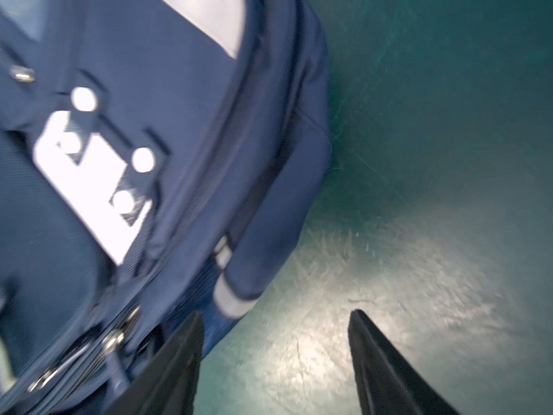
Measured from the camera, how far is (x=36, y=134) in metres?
0.158

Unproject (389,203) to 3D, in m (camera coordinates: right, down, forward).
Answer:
(0.064, -0.002, 0.134)

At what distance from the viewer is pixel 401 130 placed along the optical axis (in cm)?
12.9

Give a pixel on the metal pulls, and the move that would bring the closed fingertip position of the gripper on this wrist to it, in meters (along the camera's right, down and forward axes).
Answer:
(113, 338), offset (-0.109, 0.034, 0.060)

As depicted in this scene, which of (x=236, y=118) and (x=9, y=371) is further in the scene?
(x=9, y=371)

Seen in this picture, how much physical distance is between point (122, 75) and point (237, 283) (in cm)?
12.3

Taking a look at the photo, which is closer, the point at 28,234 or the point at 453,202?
the point at 453,202

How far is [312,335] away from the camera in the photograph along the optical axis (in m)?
0.155

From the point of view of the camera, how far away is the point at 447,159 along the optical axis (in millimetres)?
123

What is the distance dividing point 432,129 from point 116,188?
18.0cm

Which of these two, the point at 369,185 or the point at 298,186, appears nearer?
the point at 298,186

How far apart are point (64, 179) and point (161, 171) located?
90 millimetres

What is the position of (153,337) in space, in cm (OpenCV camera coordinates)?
(-8.3, 8.1, 15.6)

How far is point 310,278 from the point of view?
152 mm

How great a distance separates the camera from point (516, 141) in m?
0.113

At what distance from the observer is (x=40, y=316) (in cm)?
16.7

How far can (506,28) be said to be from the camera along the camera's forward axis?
0.111 metres

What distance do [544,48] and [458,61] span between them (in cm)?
3.3
